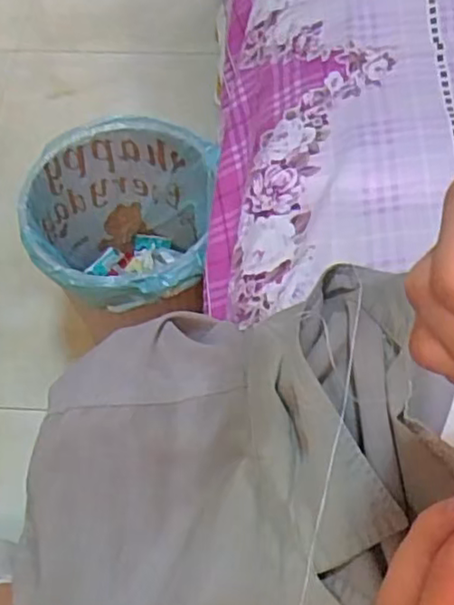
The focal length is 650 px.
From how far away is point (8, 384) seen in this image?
3.281ft

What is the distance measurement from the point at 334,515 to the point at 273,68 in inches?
20.32

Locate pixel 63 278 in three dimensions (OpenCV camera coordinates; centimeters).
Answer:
(-18.6, -2.7, 74.3)

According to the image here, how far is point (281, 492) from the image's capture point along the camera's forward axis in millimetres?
332

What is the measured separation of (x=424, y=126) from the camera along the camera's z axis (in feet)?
1.981

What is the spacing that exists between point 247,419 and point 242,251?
0.282m

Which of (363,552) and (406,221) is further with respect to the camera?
(406,221)

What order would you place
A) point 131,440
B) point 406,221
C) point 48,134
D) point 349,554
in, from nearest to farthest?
point 349,554, point 131,440, point 406,221, point 48,134

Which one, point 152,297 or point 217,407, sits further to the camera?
point 152,297

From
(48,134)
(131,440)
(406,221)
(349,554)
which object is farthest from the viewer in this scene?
(48,134)

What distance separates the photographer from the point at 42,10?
1.350m

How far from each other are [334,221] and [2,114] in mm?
913

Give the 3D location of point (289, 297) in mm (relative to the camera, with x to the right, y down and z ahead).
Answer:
(52, -4, 532)

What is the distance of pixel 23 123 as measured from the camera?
1.265m

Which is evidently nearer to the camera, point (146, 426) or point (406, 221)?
point (146, 426)

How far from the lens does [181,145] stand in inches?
33.75

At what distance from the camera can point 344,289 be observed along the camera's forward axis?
16.47 inches

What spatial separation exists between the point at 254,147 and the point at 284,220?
11.3 cm

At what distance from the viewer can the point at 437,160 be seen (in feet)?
1.901

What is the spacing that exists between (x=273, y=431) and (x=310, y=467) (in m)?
0.031

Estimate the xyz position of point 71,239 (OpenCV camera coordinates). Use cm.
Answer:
(-22.3, -8.9, 94.1)

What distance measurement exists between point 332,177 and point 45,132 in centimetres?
82.9

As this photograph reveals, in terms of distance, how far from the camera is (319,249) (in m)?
0.547
